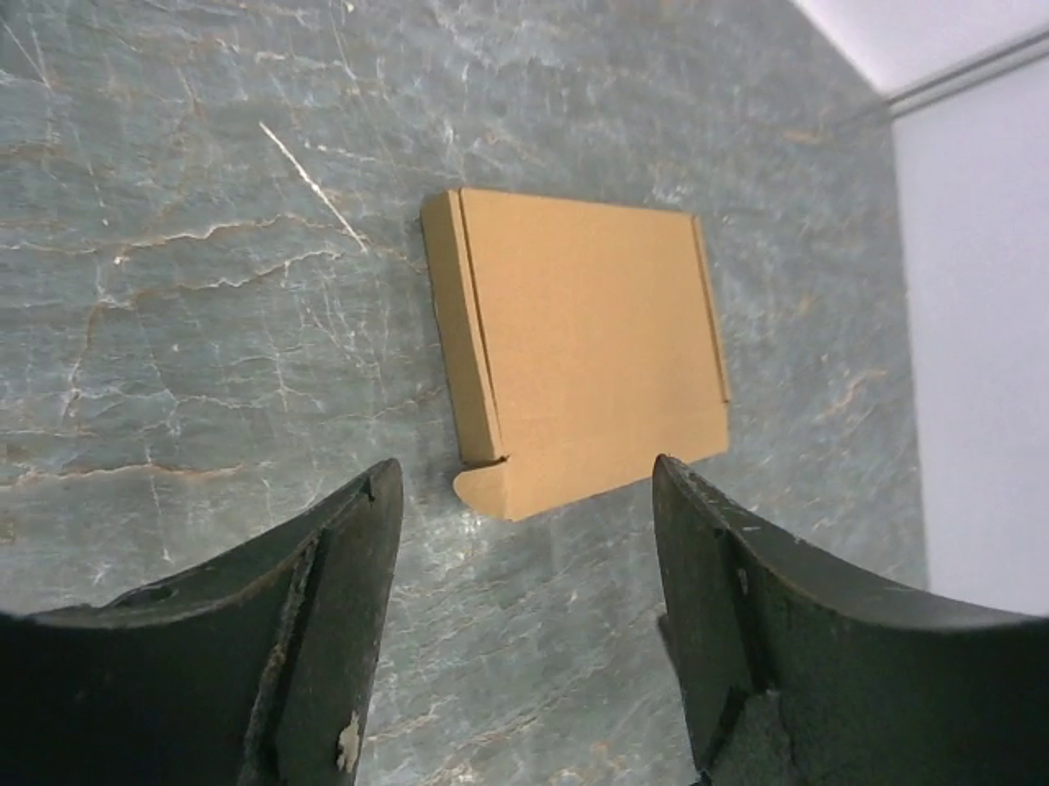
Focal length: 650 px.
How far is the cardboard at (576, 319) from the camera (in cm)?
35.0
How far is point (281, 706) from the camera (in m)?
0.08
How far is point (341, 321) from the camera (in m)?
0.29
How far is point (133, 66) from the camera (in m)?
0.25
